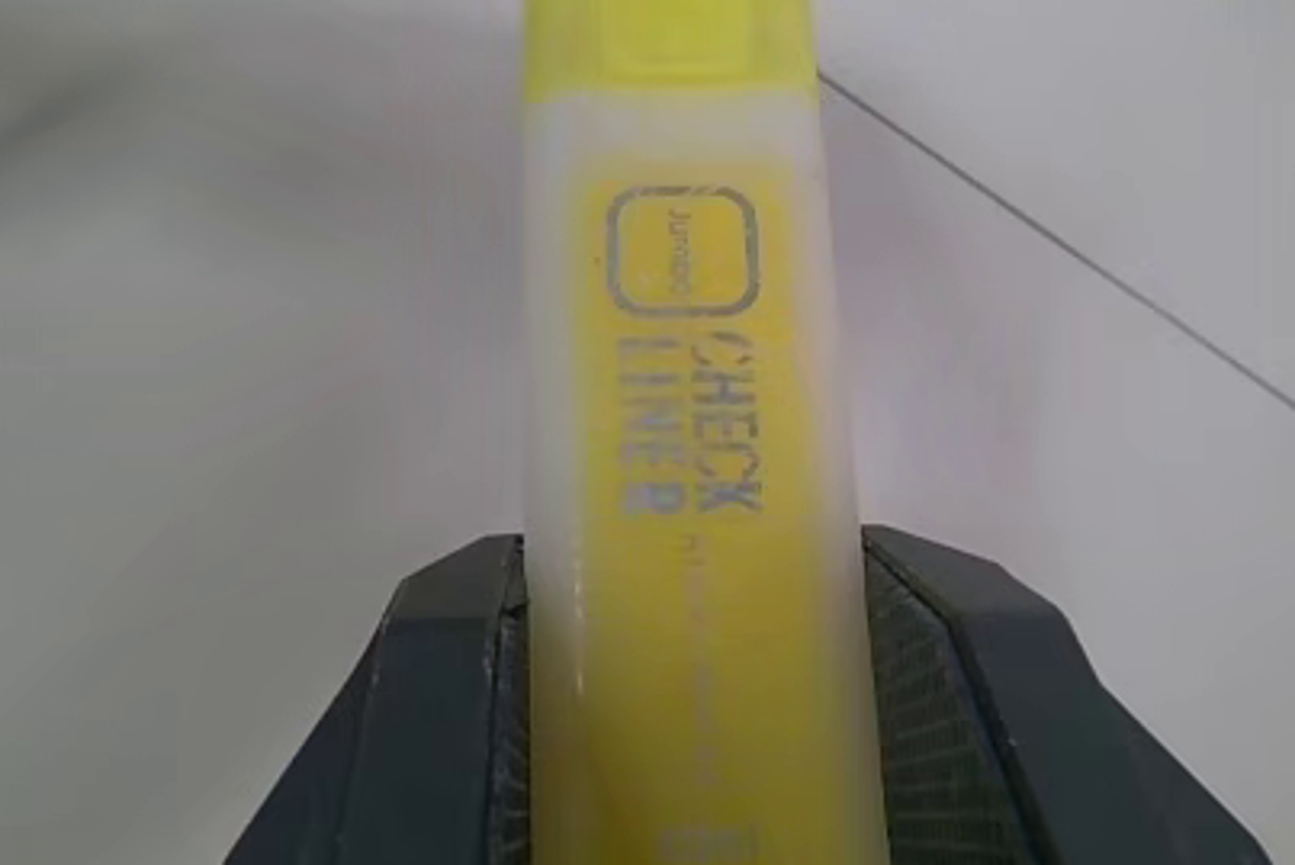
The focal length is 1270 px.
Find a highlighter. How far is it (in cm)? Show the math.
Pixel: (692, 336)
Endpoints: (536, 472), (851, 465)
Apparent size = sqrt((851 - 536)^2 + (472 - 465)^2) = 315 px
Real size: about 2.2 cm
Depth = focal length * real size / apparent size = 1270 * 2.2 / 315 = 8.9 cm
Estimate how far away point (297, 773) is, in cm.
6.7
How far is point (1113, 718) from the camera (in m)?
0.068
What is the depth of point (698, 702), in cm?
8.4
